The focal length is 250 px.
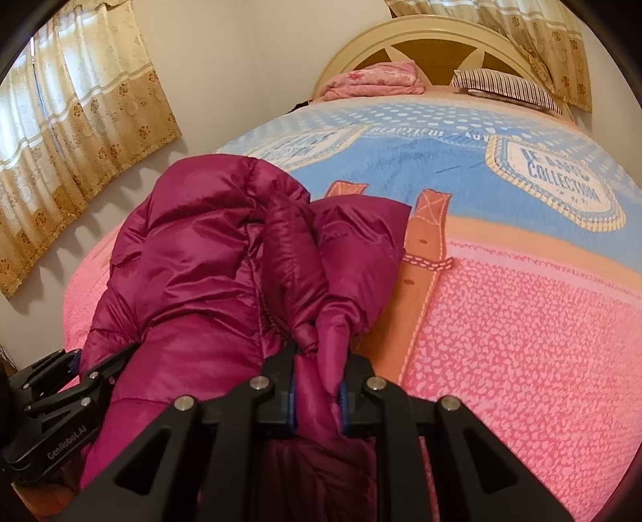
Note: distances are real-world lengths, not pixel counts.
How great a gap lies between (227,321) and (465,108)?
930mm

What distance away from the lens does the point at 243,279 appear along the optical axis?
12.3 centimetres

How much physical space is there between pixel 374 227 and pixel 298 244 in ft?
0.145

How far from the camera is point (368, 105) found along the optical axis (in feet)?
2.457

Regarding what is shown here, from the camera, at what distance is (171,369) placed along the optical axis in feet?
0.282

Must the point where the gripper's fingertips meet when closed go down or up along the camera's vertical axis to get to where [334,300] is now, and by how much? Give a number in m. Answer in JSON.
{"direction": "up", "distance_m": 0.025}

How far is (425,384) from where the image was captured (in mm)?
125

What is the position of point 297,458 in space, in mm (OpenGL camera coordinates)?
(-5, -62, -65)

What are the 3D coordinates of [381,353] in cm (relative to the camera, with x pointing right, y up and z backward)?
(4.4, -5.1, -14.8)

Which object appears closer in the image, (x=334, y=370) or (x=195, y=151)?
(x=334, y=370)

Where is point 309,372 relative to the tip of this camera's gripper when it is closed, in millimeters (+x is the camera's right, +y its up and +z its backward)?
(-2, 0, 43)

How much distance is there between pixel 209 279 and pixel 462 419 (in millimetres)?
124

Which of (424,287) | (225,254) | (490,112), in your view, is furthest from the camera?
(490,112)

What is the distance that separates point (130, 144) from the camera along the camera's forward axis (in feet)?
3.144

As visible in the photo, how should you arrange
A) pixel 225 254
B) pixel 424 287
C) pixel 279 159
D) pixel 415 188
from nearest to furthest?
pixel 225 254, pixel 424 287, pixel 415 188, pixel 279 159

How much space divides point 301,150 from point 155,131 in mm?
1243

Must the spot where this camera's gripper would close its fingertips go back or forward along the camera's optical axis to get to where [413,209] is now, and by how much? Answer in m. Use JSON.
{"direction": "forward", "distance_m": 0.115}

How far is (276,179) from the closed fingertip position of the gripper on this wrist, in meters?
0.101

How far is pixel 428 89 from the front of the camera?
101.5 centimetres

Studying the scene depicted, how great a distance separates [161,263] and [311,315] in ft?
0.294

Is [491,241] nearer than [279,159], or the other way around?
[491,241]

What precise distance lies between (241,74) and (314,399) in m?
2.250

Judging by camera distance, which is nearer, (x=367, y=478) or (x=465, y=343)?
(x=367, y=478)

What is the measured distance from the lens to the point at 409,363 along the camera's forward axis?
0.452 ft

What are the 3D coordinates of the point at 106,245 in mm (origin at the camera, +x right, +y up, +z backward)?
(-521, 73, -455)

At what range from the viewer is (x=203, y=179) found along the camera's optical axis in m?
0.136

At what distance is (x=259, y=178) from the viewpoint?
14.4cm
